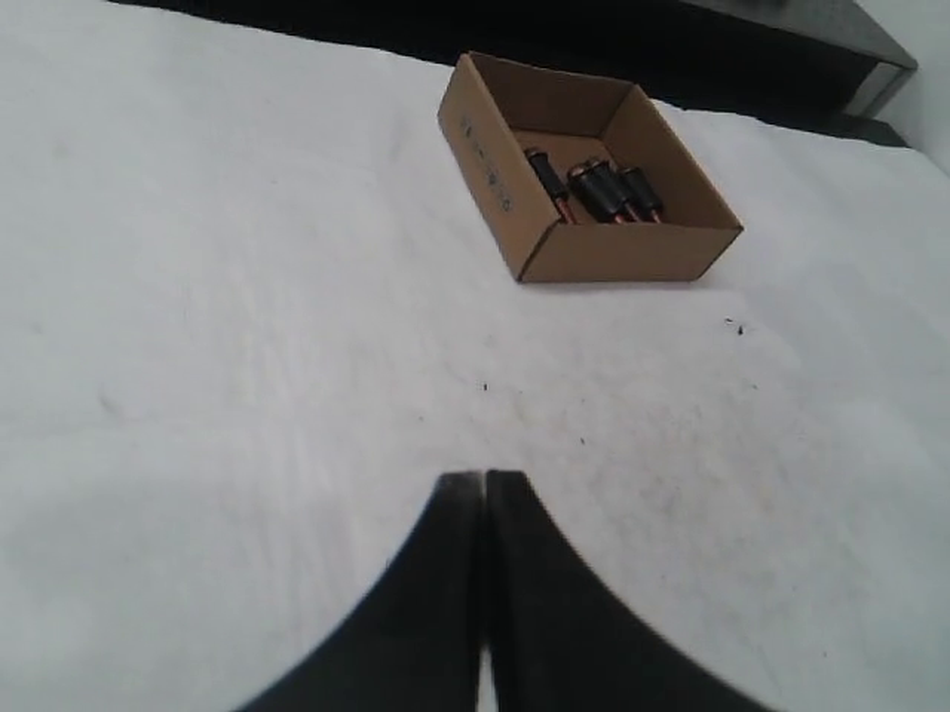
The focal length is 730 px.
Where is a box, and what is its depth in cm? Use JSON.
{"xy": [624, 251], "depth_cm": 43.2}
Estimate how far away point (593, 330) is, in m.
0.418
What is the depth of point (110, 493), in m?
0.261
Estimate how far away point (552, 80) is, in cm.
50.4
